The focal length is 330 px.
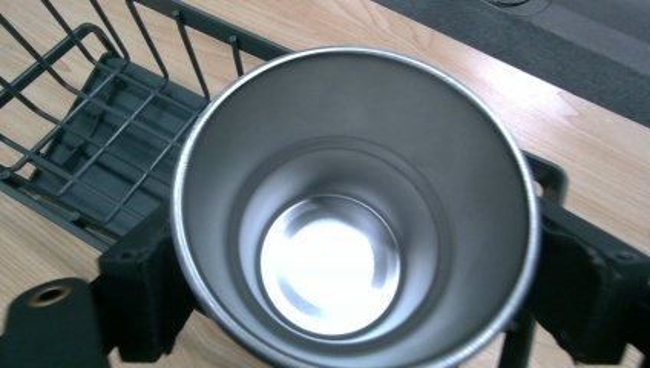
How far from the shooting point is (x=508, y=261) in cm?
6.4

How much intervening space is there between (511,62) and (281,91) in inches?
52.22

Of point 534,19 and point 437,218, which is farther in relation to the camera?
point 534,19

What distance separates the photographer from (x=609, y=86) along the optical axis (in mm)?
1138

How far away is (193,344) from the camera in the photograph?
6.78 inches

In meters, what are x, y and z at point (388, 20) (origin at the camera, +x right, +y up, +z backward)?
(0.054, 0.137, -0.279)

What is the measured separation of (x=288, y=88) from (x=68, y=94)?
230 mm

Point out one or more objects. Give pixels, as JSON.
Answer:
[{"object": "steel cup", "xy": [348, 207]}]

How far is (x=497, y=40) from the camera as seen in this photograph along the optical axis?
1.20m

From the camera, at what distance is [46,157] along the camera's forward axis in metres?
0.18

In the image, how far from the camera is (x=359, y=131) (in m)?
0.09

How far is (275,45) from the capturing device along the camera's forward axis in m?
0.12

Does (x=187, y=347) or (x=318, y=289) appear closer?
(x=318, y=289)

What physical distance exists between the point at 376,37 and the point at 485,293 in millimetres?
249

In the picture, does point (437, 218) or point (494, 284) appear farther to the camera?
point (437, 218)

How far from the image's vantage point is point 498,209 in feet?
0.23

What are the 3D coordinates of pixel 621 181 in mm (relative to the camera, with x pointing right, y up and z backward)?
(205, 1, -229)

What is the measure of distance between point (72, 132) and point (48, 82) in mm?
102
